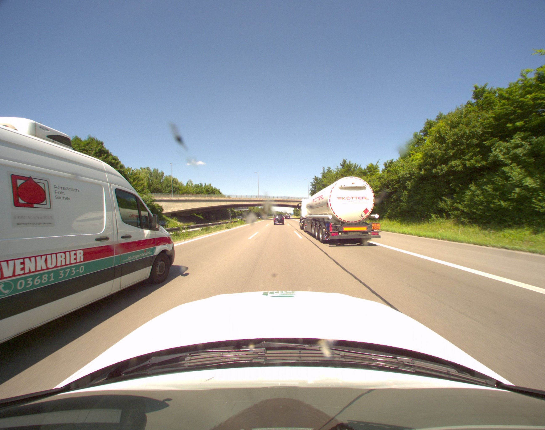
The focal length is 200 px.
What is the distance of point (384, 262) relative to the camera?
640 cm

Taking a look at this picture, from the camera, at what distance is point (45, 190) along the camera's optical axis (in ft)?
8.22

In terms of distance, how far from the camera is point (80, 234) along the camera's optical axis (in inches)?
108

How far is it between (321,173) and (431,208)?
4437 centimetres

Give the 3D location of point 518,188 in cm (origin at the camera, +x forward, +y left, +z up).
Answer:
(1136, -1349, 142)

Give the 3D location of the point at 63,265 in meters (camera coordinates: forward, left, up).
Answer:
(2.64, 2.75, -0.66)

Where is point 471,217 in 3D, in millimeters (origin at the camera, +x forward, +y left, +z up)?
(14967, -14301, -292)

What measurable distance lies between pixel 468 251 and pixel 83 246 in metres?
11.6

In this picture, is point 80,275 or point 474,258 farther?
point 474,258

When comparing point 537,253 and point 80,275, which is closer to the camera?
point 80,275

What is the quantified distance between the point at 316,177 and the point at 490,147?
54.8 metres

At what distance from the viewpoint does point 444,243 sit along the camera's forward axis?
34.8ft

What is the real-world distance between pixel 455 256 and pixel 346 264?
4.43 m

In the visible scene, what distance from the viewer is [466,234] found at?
13040mm

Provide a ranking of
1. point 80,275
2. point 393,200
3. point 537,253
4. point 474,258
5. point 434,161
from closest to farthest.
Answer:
point 80,275 < point 474,258 < point 537,253 < point 434,161 < point 393,200

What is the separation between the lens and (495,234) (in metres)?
12.1

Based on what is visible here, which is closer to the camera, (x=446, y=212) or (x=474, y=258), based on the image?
(x=474, y=258)

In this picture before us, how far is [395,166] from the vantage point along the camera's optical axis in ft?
88.1

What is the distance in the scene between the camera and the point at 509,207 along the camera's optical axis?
1166 centimetres

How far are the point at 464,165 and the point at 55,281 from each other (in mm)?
21749

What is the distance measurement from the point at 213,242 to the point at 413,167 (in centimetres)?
2080

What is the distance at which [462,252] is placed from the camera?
7.94 meters

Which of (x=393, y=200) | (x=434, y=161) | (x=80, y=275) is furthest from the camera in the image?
(x=393, y=200)
